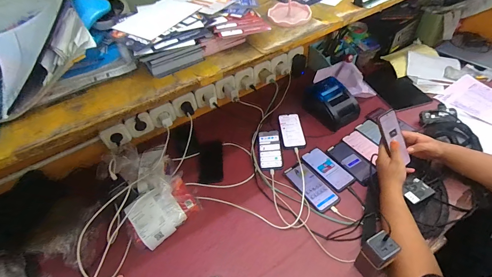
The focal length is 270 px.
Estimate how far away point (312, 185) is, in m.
0.769
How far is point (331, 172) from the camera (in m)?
0.811
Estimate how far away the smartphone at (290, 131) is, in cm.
93.5
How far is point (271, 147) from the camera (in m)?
0.883
